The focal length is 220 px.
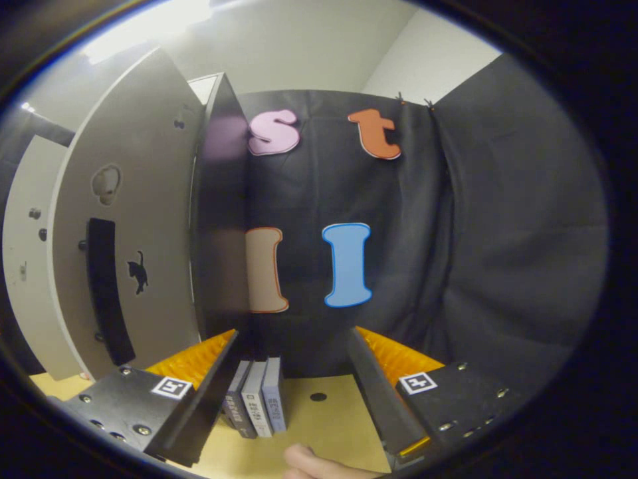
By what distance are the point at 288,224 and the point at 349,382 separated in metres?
0.737

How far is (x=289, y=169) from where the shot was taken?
0.682 meters

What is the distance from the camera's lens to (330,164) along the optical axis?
697mm

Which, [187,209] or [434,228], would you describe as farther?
[434,228]

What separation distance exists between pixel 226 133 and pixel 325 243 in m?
0.479

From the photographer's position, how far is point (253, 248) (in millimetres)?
662

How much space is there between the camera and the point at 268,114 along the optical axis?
682 mm

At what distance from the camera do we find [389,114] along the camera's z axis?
74.1cm

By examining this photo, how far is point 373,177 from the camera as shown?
0.717m

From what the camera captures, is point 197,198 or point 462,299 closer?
point 197,198

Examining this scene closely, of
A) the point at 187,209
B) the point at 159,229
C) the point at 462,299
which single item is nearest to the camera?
the point at 159,229

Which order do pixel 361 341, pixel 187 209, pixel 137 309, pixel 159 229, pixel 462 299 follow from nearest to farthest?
pixel 361 341
pixel 137 309
pixel 159 229
pixel 187 209
pixel 462 299

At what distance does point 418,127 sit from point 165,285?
1047 millimetres

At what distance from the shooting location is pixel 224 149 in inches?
17.43

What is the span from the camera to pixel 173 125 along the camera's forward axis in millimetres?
246

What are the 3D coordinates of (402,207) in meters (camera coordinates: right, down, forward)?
(0.304, -0.132, 0.724)

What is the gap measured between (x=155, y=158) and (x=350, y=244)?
607 mm

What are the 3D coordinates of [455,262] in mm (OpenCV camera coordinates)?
(529, 94, 695)

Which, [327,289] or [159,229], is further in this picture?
[327,289]

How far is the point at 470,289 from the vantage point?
24.44 inches

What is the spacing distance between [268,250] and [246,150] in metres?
0.411

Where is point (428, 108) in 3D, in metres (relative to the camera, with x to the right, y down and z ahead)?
(0.568, -0.729, 0.762)

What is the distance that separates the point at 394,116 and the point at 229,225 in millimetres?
834
